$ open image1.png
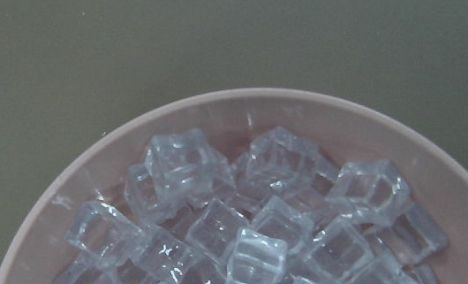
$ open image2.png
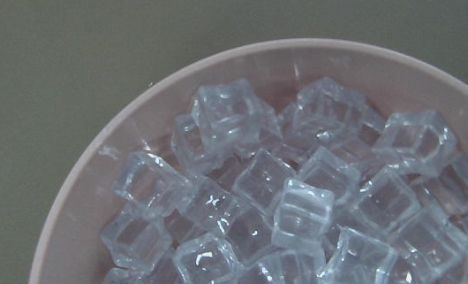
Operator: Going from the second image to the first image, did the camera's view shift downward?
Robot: no
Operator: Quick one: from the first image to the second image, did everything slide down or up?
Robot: up
